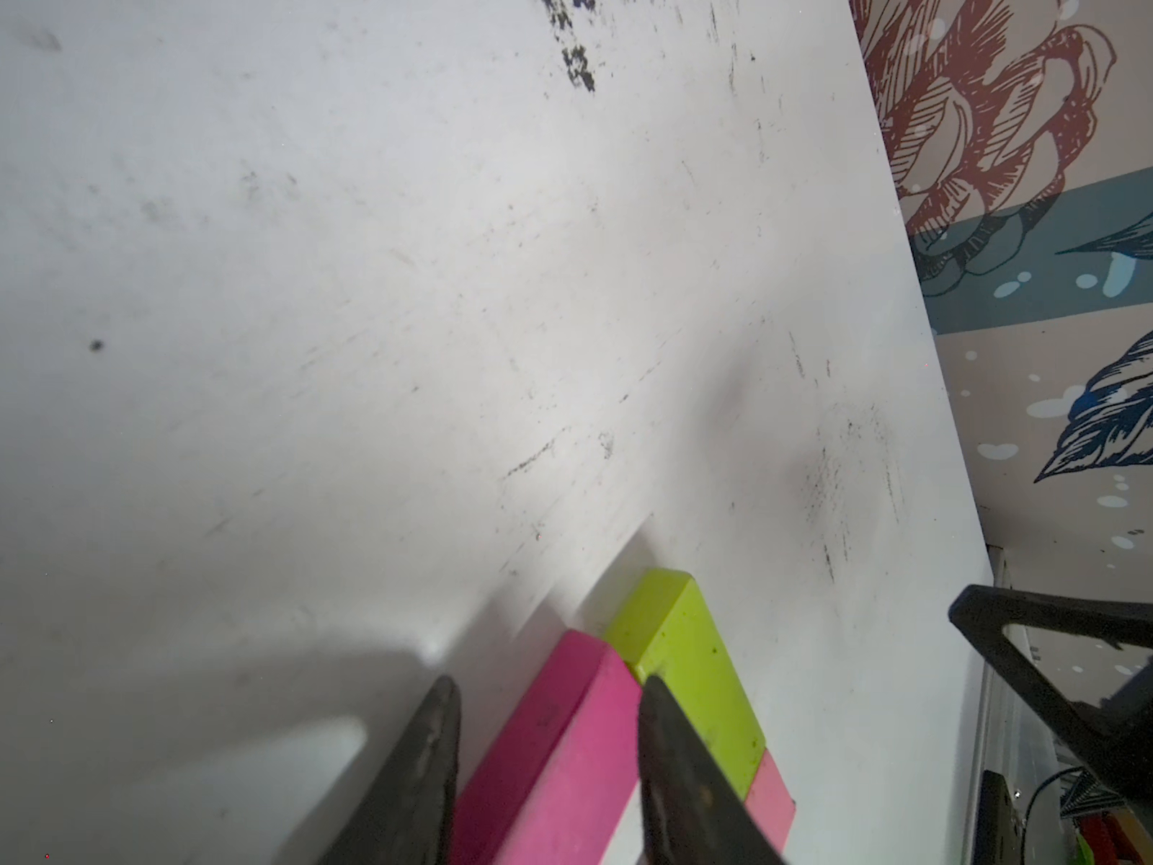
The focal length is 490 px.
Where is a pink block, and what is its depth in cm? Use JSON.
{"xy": [545, 797], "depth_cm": 9.3}
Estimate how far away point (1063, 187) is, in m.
0.322
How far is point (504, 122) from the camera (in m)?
0.120
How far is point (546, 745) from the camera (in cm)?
9.7
